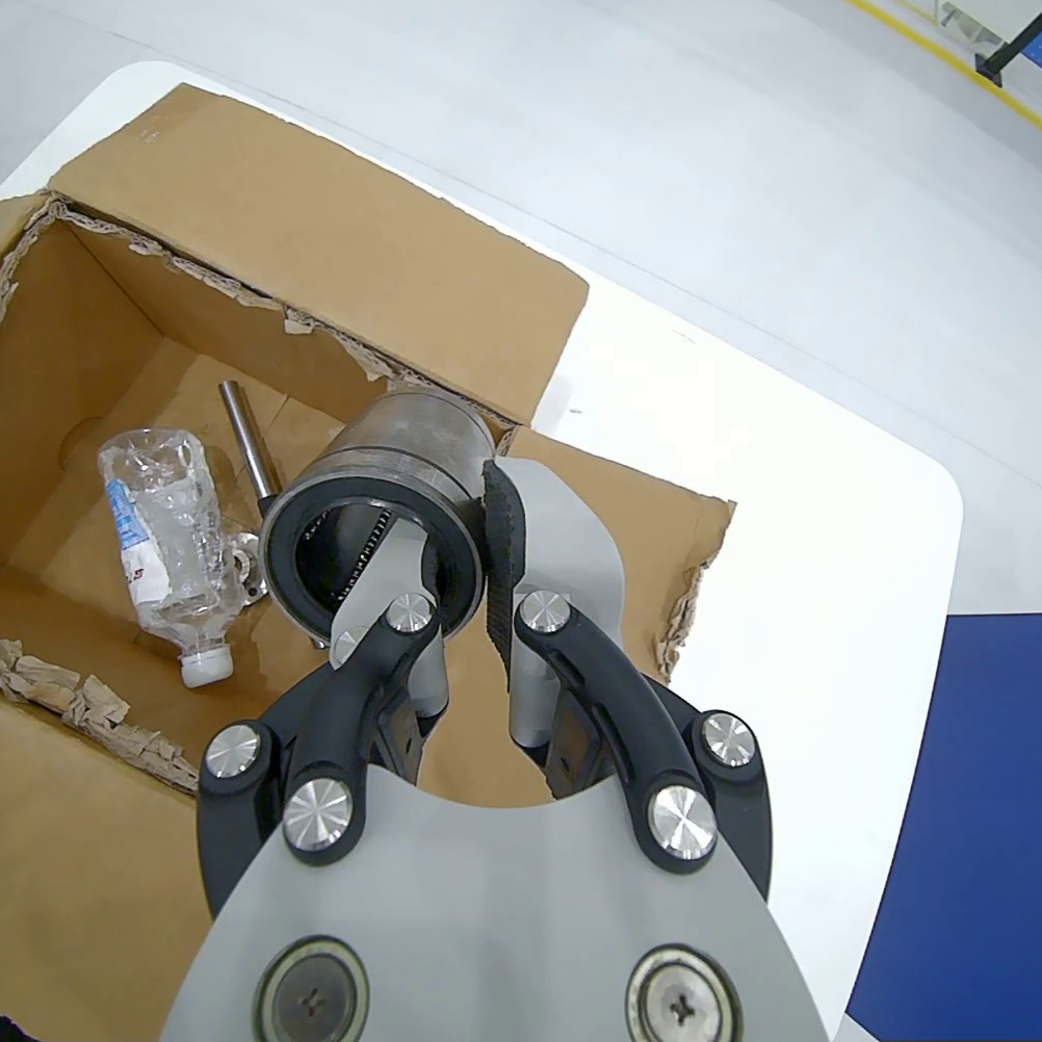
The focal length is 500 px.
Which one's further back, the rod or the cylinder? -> the rod
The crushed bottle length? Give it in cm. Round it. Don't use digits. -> eighteen centimetres
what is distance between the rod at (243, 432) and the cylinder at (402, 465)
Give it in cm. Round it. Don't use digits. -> thirty-three centimetres
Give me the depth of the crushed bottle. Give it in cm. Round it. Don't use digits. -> thirty-three centimetres
